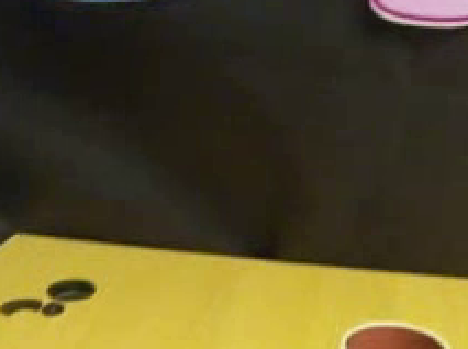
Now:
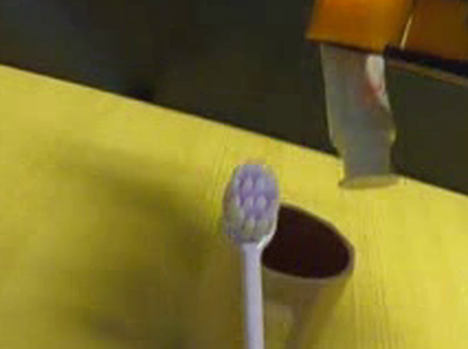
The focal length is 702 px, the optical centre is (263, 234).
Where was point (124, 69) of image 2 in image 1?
[244, 233]
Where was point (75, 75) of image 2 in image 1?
[204, 245]
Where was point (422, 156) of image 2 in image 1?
out of view
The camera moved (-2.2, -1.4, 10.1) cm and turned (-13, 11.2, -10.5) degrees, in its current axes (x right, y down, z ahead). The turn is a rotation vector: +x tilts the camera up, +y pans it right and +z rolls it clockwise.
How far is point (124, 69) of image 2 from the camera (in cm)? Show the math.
Match in image 1: (244, 233)
Lens distortion: too large to triangulate
Depth by eye ≈ 64.6 cm
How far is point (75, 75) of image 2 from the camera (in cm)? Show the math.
Match in image 1: (204, 245)
Lens distortion: too large to triangulate
Depth by eye ≈ 65.3 cm
